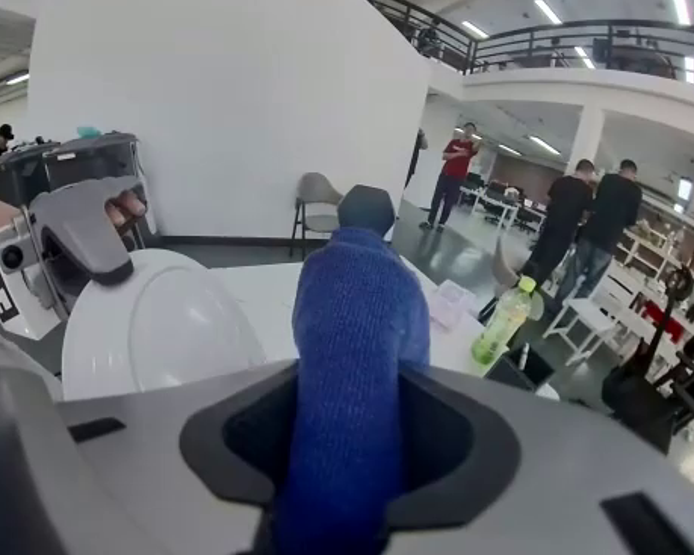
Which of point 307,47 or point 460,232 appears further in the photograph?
point 460,232

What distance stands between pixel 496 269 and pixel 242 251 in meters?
2.095

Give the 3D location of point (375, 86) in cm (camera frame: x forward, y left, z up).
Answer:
(160.5, -25.6, 168.1)

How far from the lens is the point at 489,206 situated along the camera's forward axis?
5.915 metres

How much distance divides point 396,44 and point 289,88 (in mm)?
1089

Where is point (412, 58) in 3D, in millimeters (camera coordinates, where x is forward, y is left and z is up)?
(1512, -614, 2023)

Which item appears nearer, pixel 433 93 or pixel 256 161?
pixel 256 161

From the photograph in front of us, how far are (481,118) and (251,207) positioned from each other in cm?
564.9

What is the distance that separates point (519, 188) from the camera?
5.531 m

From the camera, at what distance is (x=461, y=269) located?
2.699 metres

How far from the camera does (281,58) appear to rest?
1.257 metres

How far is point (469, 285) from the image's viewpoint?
95.36 inches

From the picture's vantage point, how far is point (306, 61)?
1323mm

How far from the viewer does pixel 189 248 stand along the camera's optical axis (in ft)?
6.118

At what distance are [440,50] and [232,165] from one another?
13.964 feet

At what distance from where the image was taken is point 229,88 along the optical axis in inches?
50.18

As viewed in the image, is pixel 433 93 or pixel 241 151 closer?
pixel 241 151

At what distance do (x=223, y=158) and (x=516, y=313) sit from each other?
6.851 feet

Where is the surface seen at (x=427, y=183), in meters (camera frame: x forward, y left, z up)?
(4.825, -1.871, 2.146)

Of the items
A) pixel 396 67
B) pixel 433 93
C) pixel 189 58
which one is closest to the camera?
pixel 189 58

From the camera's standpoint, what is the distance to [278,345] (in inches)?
17.57

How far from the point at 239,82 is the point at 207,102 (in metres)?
0.291

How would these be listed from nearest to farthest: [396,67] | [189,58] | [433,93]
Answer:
[189,58] < [396,67] < [433,93]
